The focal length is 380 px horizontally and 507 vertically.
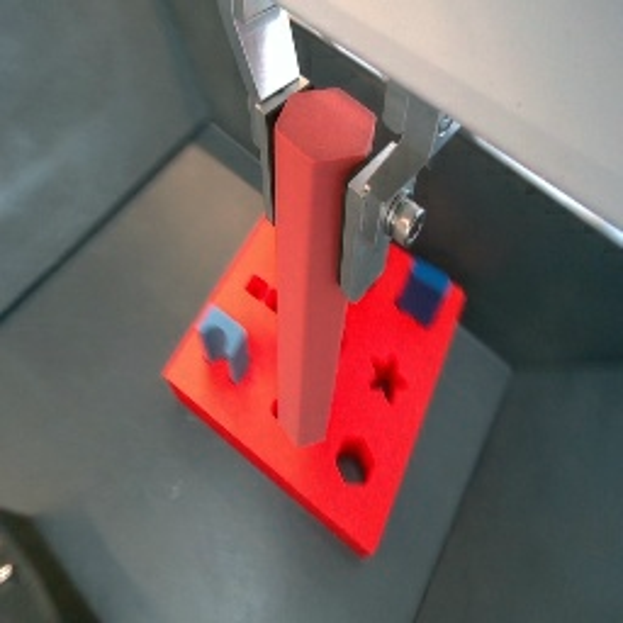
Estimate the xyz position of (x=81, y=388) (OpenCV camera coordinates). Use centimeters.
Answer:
(-24.4, 6.3, 41.1)

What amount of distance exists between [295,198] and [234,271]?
0.300 m

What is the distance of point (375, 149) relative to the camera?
0.423 meters

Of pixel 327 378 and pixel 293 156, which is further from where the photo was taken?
pixel 327 378

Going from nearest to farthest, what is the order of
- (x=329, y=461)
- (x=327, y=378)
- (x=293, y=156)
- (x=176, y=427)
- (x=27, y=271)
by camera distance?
(x=293, y=156)
(x=327, y=378)
(x=329, y=461)
(x=176, y=427)
(x=27, y=271)

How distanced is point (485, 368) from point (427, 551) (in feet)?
0.561

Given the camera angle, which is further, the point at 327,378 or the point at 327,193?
the point at 327,378

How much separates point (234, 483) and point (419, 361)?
0.683 feet

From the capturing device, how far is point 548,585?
11.48 inches

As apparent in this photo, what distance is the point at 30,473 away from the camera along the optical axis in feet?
1.236

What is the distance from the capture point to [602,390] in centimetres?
35.4

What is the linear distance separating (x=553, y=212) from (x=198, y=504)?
1.285 feet

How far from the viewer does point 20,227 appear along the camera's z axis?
1.447 ft

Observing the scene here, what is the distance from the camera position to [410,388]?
1.222ft

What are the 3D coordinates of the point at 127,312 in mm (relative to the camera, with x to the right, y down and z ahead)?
(-209, 1, 448)

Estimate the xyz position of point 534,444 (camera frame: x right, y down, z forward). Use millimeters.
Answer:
(224, 97, 368)

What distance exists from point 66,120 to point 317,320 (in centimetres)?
46.1

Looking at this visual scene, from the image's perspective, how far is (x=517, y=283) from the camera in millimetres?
393

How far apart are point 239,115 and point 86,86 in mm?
194

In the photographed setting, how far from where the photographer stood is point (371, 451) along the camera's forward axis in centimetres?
34.8

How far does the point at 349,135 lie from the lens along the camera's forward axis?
119 millimetres

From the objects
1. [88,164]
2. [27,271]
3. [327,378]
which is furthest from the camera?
[88,164]

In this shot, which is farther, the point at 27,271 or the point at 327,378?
the point at 27,271
